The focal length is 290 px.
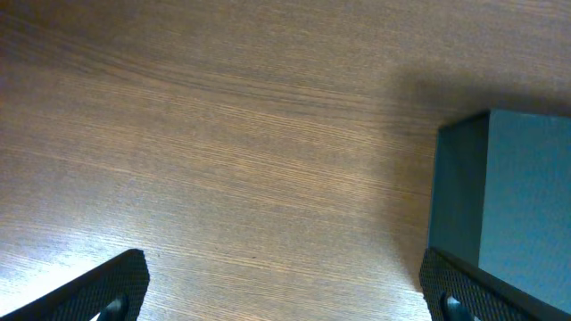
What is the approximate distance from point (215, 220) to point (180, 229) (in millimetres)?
39

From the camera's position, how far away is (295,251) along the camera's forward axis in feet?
1.013

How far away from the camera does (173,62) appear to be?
32.7 cm

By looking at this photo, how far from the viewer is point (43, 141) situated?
12.55 inches

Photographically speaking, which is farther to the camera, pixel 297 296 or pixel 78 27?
pixel 78 27

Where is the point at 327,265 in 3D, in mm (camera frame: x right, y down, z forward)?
(44, 111, 308)

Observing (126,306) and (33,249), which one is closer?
(126,306)

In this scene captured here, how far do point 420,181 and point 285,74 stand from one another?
0.190 meters

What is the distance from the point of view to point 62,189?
0.314 metres

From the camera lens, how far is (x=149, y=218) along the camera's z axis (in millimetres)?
311

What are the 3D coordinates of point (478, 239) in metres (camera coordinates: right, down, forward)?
(0.154, 0.063, 0.231)

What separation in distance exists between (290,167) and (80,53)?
0.273m

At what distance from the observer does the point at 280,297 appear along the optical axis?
305 millimetres

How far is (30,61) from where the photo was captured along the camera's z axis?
1.073 feet

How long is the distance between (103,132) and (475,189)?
37.6 centimetres

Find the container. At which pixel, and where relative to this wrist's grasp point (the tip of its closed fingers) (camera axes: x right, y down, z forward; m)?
(523, 205), offset (0.191, 0.002, 0.134)

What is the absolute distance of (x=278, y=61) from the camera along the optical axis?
12.89 inches

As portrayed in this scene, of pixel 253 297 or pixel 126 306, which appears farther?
pixel 253 297
